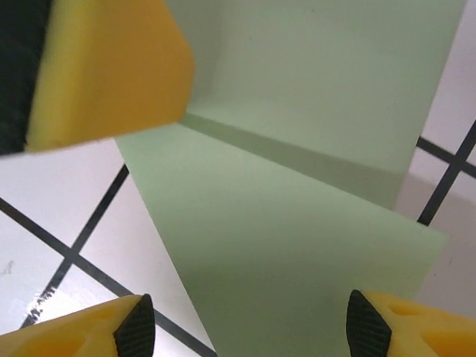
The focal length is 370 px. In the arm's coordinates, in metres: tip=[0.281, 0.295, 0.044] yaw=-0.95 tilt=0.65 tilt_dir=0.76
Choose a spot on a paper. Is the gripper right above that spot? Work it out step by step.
Paper: pixel (271, 247)
Spot straight below the gripper: (261, 296)
Offset right in the image: about 0.004 m
Offset up in the image: about 0.016 m
Image right, in the arm's axes = (cos(yaw), sin(yaw)) = (cos(-0.95), sin(-0.95)) = (0.582, -0.813)
Image up, in the arm's axes = (-sin(yaw), cos(yaw)) = (0.813, 0.582)
Move = offset right * image right + offset up * image up = 0.004 * (0.582, -0.813) + 0.016 * (0.813, 0.582) = (0.015, 0.006) m
Goal = tip + move = (0.281, 0.295) + (0.015, 0.006) = (0.296, 0.301) m
Length of the move = sqrt(0.015^2 + 0.006^2) = 0.016 m
Lined up (within 0.02 m)? 0.016 < 0.02, so yes
